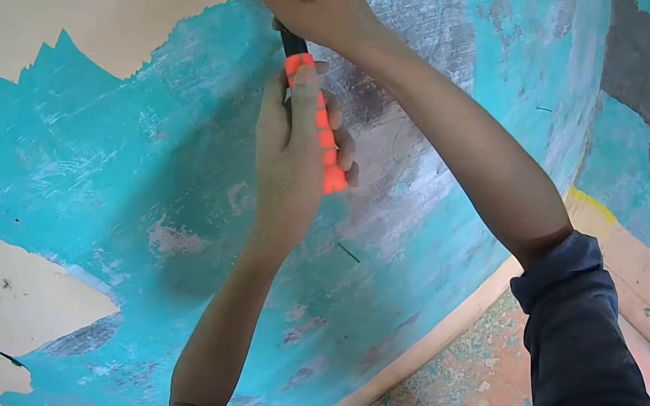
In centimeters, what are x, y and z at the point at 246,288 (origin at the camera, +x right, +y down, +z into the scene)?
(-6.4, 6.9, 24.7)

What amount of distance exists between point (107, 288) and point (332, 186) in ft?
1.18

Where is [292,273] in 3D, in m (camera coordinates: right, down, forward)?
(-0.060, 0.129, 0.575)

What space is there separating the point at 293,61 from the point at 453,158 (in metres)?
0.15

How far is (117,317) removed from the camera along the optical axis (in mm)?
398

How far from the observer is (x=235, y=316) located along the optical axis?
0.26 meters

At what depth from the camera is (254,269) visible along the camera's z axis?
0.24 metres

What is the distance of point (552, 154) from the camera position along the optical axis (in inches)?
42.88

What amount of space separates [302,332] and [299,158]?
0.60 m

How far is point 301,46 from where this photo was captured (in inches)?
9.08

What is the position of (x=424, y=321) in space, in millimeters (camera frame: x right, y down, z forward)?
(426, 514, 1261)

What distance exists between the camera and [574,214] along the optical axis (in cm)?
177.2

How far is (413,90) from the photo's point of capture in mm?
203

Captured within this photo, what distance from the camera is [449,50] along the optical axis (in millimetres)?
469

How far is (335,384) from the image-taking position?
1116 millimetres

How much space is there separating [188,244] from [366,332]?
0.70 metres
